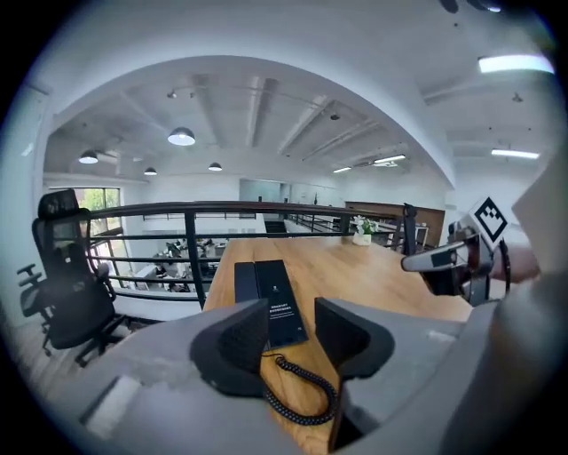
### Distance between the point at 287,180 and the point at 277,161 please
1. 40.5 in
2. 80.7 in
1

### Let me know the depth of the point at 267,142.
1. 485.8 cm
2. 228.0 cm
1

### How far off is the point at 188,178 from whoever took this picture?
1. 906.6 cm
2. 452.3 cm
2

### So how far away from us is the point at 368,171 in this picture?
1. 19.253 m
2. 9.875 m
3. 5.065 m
3

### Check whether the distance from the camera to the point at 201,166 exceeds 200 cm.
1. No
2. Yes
2

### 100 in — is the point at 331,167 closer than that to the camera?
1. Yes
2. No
2

